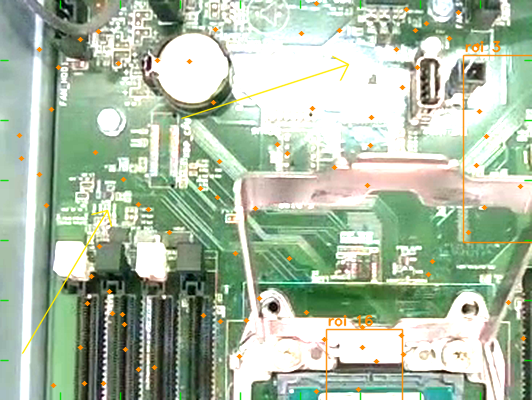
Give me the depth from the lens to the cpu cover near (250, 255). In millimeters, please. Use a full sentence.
The camera sees the cpu cover near (250, 255) at a depth of 165 mm.
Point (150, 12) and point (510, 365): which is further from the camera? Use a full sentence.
Depth comparison of point (150, 12) and point (510, 365): the farther is point (150, 12).
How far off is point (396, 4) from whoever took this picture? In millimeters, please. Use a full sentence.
In this image, the depth of point (396, 4) is roughly 171 mm.
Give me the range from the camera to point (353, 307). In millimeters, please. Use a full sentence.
Relative to the camera, point (353, 307) sits at a depth of 159 mm.
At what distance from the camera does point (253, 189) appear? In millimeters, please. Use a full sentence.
Point (253, 189) is at a depth of 166 mm.
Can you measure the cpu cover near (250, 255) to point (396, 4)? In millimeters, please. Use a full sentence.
The vector from the cpu cover near (250, 255) to point (396, 4) has a length of 84 mm.
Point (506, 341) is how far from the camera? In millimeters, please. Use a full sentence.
Seen from the camera, point (506, 341) lies at a depth of 153 mm.
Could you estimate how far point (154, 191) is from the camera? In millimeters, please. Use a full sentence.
The scene depth at point (154, 191) is 170 mm.
